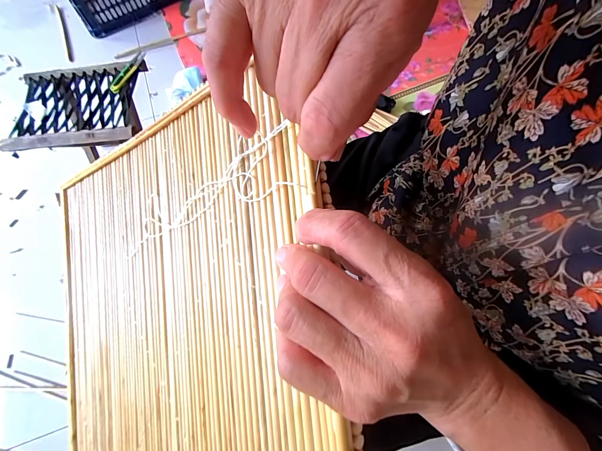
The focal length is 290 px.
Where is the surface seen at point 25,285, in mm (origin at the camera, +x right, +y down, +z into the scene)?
(-692, 151, 721)

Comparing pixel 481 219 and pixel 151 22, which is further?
pixel 151 22

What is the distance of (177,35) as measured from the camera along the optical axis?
3.356 feet

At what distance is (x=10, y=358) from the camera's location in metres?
0.663

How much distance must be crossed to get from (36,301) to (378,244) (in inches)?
36.16

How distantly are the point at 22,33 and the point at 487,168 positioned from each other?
1580 mm

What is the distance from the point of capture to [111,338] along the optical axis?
12.87 inches

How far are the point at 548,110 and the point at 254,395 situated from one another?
240mm

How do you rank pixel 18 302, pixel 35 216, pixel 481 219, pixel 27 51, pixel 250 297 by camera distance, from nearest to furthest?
1. pixel 481 219
2. pixel 250 297
3. pixel 18 302
4. pixel 35 216
5. pixel 27 51

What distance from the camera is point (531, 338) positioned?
17.8 centimetres

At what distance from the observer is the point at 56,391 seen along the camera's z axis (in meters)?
0.631

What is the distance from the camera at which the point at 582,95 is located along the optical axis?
0.447 ft

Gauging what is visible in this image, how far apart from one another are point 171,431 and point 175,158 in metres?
0.243

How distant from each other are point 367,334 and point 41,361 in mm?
866

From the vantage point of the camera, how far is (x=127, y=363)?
0.302 m

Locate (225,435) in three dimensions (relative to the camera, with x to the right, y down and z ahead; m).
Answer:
(-0.056, 0.156, 0.213)

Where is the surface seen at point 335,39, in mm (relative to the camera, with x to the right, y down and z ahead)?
(11, -61, 95)

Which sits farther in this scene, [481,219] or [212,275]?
[212,275]

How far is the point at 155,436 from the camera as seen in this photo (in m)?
0.266

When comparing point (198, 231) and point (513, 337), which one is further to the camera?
point (198, 231)

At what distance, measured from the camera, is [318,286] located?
0.129 metres

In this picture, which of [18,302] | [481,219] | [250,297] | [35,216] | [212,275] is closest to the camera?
[481,219]

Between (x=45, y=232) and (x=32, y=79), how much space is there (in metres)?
0.376
